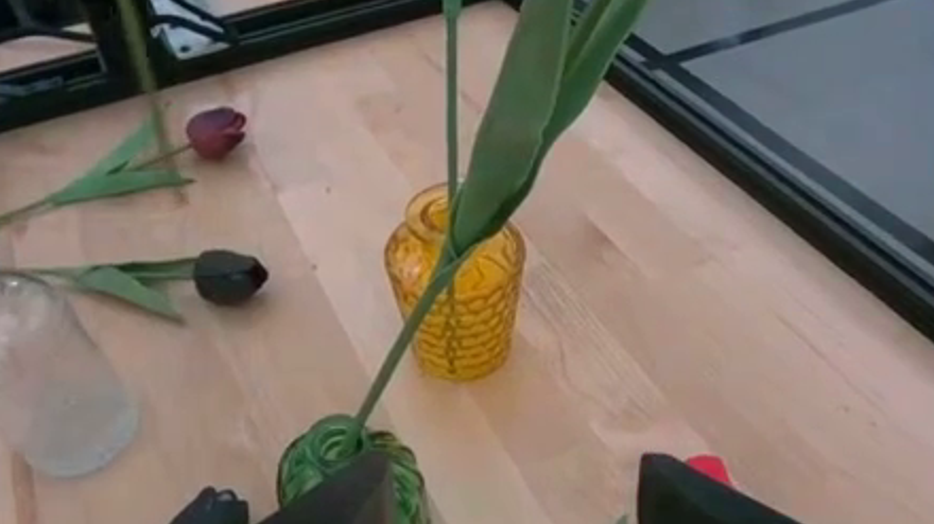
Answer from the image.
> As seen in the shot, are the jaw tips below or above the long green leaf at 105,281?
below
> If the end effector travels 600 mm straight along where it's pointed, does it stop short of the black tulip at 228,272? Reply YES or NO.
NO
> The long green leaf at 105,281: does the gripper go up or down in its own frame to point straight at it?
down
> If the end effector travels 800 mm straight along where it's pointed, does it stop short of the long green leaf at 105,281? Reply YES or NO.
NO
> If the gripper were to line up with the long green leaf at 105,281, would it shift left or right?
left
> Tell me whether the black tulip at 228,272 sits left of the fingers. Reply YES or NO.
YES
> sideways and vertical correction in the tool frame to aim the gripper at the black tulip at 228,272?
left: 150 mm / down: 42 mm
